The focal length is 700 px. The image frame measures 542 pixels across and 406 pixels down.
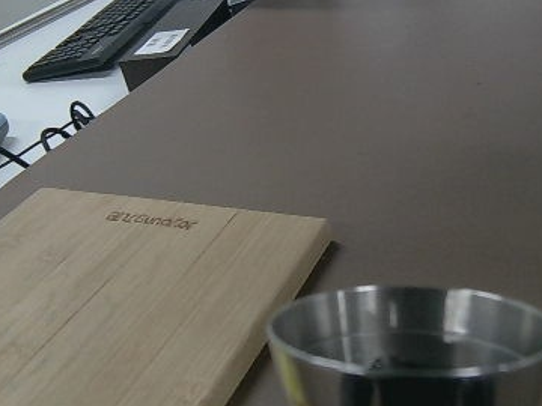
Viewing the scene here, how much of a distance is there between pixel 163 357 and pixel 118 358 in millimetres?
25

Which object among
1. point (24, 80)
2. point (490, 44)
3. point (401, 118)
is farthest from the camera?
point (24, 80)

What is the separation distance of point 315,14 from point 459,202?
1.436 feet

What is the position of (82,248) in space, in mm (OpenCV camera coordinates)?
(-119, 29, 461)

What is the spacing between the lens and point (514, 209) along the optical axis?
0.423 metres

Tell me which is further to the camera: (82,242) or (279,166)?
(279,166)

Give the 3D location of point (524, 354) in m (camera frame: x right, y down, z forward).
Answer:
(0.043, 0.026, 0.115)

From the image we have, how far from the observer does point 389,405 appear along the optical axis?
9.6 cm

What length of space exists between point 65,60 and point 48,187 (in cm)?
56.1

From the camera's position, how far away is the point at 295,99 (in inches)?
24.70

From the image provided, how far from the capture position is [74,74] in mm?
1094

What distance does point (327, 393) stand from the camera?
0.100 m

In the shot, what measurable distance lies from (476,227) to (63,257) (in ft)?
0.846

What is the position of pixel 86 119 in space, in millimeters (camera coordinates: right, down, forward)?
(-191, -87, 753)

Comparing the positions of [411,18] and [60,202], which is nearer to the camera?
[60,202]

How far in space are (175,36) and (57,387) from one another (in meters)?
0.682

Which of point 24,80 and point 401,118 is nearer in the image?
point 401,118

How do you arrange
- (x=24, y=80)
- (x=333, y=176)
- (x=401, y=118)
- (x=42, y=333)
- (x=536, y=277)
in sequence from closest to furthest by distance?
1. (x=536, y=277)
2. (x=42, y=333)
3. (x=333, y=176)
4. (x=401, y=118)
5. (x=24, y=80)

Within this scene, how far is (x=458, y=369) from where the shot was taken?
0.407 ft

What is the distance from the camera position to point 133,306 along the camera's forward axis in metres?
0.400

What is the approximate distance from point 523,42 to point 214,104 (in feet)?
0.959

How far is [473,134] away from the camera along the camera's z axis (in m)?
0.510

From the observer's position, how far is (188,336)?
1.212 feet
